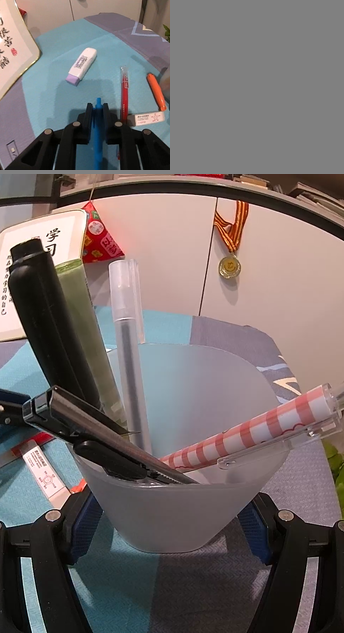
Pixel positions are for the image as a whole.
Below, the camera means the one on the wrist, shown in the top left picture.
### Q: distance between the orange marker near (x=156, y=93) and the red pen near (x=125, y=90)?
about 54 millimeters

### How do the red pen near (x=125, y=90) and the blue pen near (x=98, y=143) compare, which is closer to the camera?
the blue pen

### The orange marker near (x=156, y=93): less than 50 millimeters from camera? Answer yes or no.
no

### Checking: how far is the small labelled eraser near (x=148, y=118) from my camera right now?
about 96 millimeters

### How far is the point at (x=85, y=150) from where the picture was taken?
about 101 millimeters

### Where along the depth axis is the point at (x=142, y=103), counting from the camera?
about 117 millimeters

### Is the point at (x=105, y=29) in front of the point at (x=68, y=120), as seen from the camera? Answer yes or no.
no

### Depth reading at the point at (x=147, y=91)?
about 125 millimeters

